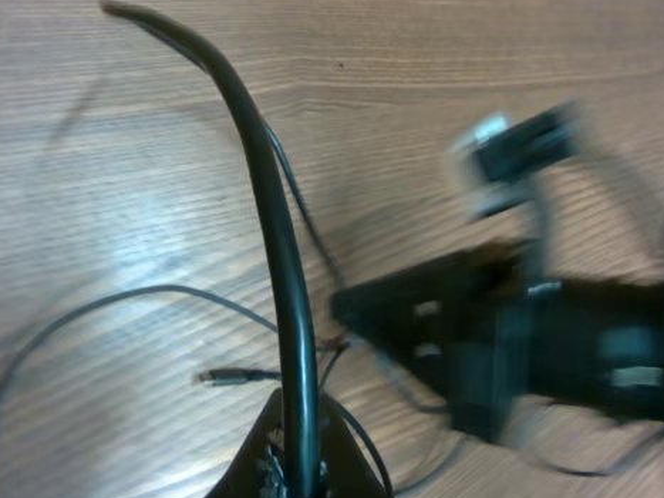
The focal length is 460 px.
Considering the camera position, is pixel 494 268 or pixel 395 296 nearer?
pixel 494 268

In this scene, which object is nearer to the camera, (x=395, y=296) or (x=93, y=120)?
(x=395, y=296)

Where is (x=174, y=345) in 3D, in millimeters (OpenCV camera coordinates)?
(-95, 57, 272)

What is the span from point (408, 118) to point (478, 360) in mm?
252

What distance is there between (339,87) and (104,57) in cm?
16.8

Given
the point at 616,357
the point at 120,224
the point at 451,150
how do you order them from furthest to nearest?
the point at 451,150 > the point at 120,224 > the point at 616,357

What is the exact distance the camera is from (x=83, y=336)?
0.249m

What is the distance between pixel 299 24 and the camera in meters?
0.351

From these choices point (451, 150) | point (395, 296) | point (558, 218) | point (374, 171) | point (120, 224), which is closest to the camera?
point (395, 296)

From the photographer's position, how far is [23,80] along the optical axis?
25.3 cm

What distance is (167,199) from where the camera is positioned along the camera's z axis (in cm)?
28.3

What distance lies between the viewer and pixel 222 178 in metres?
0.302

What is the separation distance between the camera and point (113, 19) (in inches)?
11.14

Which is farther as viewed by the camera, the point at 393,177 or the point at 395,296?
the point at 393,177

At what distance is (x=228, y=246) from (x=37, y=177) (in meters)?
0.115

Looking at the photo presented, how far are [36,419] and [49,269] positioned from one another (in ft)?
0.259

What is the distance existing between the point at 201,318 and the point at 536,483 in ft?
1.051

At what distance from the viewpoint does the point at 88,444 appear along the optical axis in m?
0.242

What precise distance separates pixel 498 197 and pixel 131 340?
8.25 inches

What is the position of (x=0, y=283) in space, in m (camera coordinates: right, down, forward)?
(-0.175, 0.018, 0.233)

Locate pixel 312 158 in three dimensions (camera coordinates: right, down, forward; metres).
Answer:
(-0.015, -0.066, 0.339)

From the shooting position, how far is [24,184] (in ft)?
0.806

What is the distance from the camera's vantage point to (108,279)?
259mm
